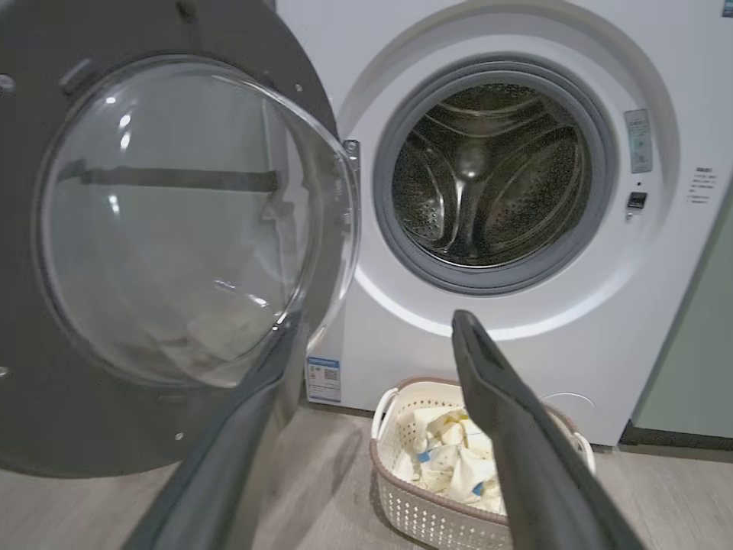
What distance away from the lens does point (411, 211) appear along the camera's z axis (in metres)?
0.594

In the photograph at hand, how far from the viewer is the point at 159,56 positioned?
0.257m

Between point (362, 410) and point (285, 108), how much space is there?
62.4cm

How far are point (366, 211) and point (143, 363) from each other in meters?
0.355

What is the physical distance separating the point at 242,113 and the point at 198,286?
15.4cm

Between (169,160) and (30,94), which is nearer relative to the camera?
(30,94)

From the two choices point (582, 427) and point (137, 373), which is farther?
point (582, 427)

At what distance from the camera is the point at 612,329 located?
0.540 m

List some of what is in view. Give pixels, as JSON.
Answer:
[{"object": "drum", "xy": [489, 176]}]

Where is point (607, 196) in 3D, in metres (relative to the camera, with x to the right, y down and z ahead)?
(0.316, -0.103, 0.473)

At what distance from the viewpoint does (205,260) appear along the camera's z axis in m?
0.328

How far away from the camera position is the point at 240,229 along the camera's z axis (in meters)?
0.351

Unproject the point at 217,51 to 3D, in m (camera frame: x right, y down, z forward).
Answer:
(-0.119, -0.179, 0.294)

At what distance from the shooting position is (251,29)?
308 mm

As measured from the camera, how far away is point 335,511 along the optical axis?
59.7 centimetres

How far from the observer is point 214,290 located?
13.46 inches

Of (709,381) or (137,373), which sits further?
(709,381)

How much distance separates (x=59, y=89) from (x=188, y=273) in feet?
0.494
